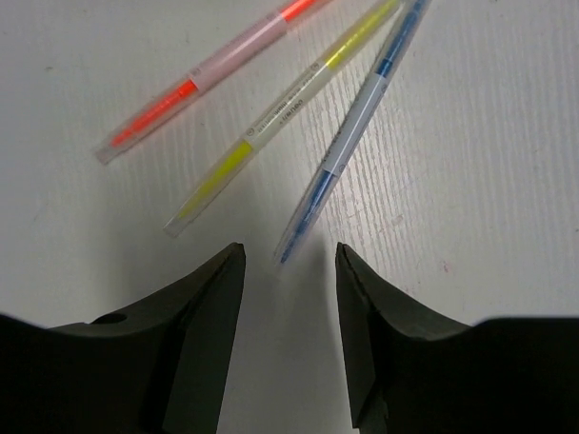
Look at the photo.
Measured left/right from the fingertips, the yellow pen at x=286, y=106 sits 0.3 cm to the left.
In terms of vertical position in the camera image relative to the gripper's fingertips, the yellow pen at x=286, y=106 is further up.
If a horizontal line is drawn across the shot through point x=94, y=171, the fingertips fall below it.
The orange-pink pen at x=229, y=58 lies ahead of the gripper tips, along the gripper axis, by 7.8 cm.
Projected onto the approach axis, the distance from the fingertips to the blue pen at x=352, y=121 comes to 5.9 cm.
